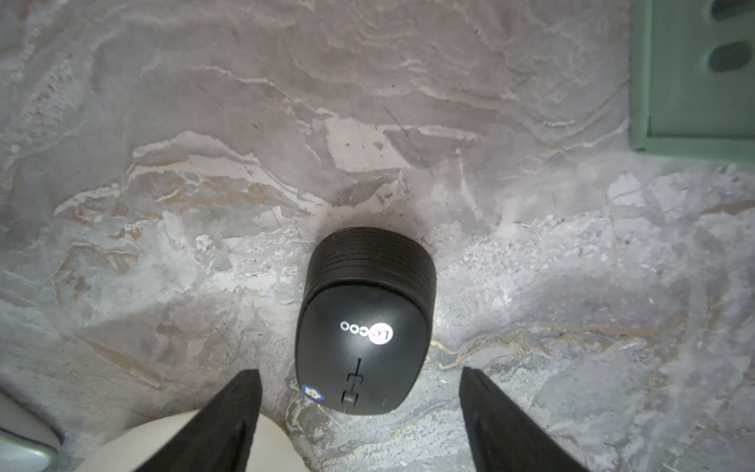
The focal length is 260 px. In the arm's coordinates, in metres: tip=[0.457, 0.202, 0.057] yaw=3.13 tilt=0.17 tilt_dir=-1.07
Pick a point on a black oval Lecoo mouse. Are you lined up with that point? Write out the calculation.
Black oval Lecoo mouse: at (363, 327)
Going straight down, the gripper lands at: (367, 356)
Offset right in the picture ≈ -0.001 m
Offset up in the picture ≈ 0.014 m
Picture right, in the arm's axes = (cos(yaw), sin(yaw)) = (cos(3.13), sin(3.13)) = (-1.000, 0.012)
Picture up, in the arm's axes = (-sin(yaw), cos(yaw)) = (-0.012, -1.000)
Move = offset right × picture right + offset up × picture up = -0.001 × (-1.000, 0.012) + 0.014 × (-0.012, -1.000) = (0.001, -0.014) m
Target = tip + move = (0.457, 0.202) + (0.001, -0.014) = (0.458, 0.188) m
Length of the move = √(0.001² + (-0.014)²) = 0.014 m
Lined up (within 0.02 m)? 0.014 < 0.02, so yes
